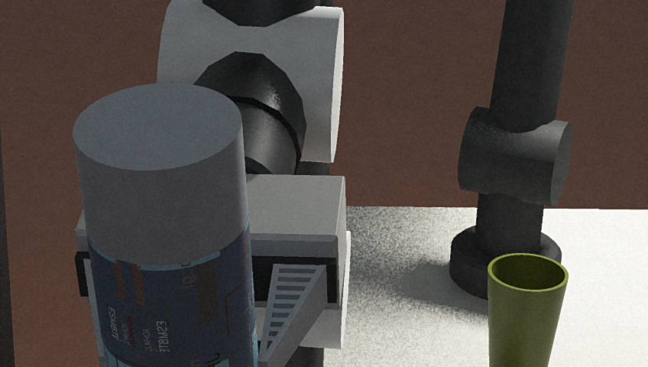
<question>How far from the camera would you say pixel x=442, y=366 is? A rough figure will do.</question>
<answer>Approximately 126 cm</answer>
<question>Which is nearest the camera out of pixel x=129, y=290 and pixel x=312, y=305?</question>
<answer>Pixel x=129, y=290</answer>
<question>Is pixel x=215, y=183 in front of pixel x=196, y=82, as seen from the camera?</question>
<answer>Yes</answer>
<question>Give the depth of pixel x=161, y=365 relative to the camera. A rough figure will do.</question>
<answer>Approximately 54 cm</answer>
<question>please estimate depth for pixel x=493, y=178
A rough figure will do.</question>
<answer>Approximately 133 cm</answer>
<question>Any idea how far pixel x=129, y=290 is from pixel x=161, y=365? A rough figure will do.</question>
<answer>Approximately 3 cm</answer>
